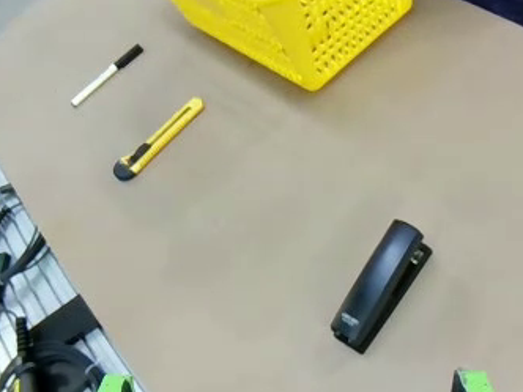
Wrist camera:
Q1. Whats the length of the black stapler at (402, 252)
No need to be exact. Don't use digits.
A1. Twelve centimetres

